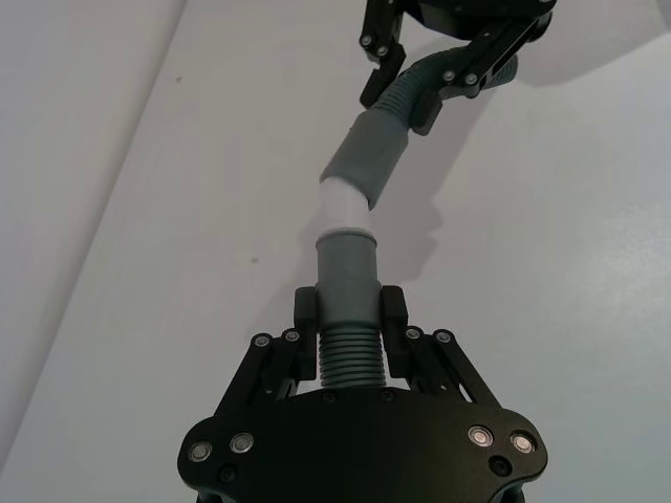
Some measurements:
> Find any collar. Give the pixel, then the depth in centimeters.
367,159, 17 cm
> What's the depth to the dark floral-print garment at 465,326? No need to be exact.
This image doesn't seem to have a dark floral-print garment in it.
